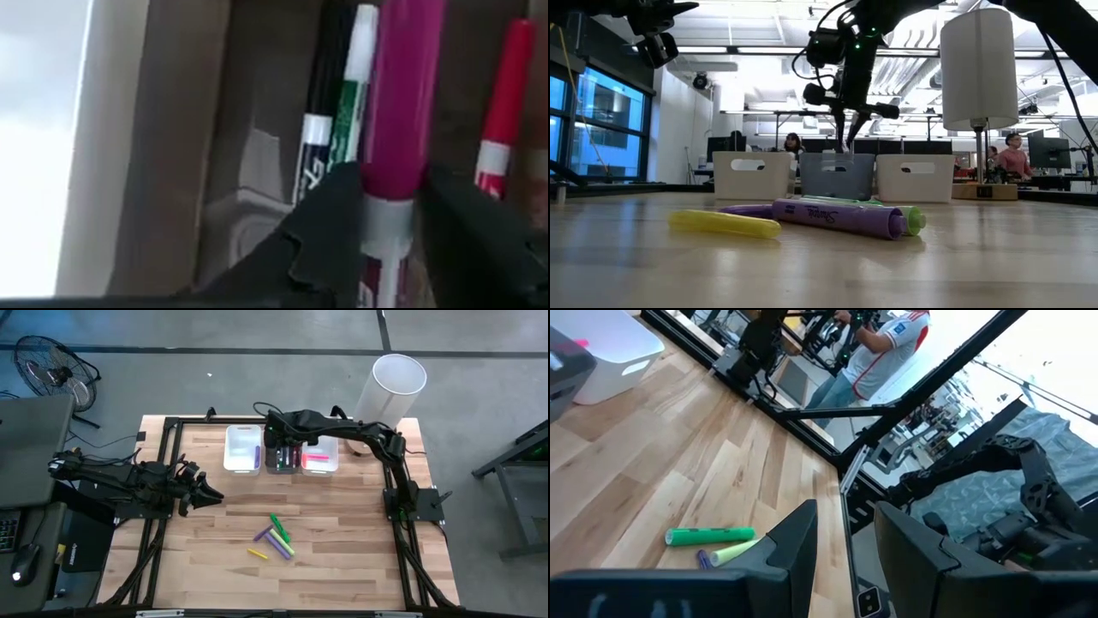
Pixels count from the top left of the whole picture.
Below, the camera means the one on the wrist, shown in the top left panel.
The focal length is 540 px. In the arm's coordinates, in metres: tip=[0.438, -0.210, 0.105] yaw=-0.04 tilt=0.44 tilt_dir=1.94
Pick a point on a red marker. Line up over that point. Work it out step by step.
Red marker: pixel (504, 108)
Spot straight below the gripper: (395, 180)
Gap right in the picture ≈ 0.031 m
Gap up in the picture ≈ 0.015 m
Picture right, in the arm's axes = (cos(yaw), sin(yaw)) = (cos(-0.04), sin(-0.04)) = (0.999, -0.040)
Picture up, in the arm's axes = (-sin(yaw), cos(yaw)) = (0.040, 0.999)
Move = gap right * picture right + gap up * picture up = 0.031 * (0.999, -0.040) + 0.015 * (0.040, 0.999) = (0.032, 0.014) m
Goal = tip + move = (0.438, -0.210) + (0.032, 0.014) = (0.470, -0.196) m
Distance to move = sqrt(0.032^2 + 0.014^2) = 0.035 m
Lined up before moving (within 0.02 m)? 0.035 >= 0.02, so no
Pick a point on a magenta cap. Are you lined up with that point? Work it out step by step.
Magenta cap: pixel (408, 41)
Spot straight below the gripper: (395, 180)
Gap right in the picture ≈ 0.004 m
Gap up in the picture ≈ 0.026 m
Picture right, in the arm's axes = (cos(yaw), sin(yaw)) = (cos(-0.04), sin(-0.04)) = (0.999, -0.040)
Picture up, in the arm's axes = (-sin(yaw), cos(yaw)) = (0.040, 0.999)
Move = gap right * picture right + gap up * picture up = 0.004 * (0.999, -0.040) + 0.026 * (0.040, 0.999) = (0.005, 0.026) m
Goal = tip + move = (0.438, -0.210) + (0.005, 0.026) = (0.443, -0.184) m
Distance to move = sqrt(0.005^2 + 0.026^2) = 0.026 m
Lined up (within 0.02 m)? 0.026 >= 0.02, so no
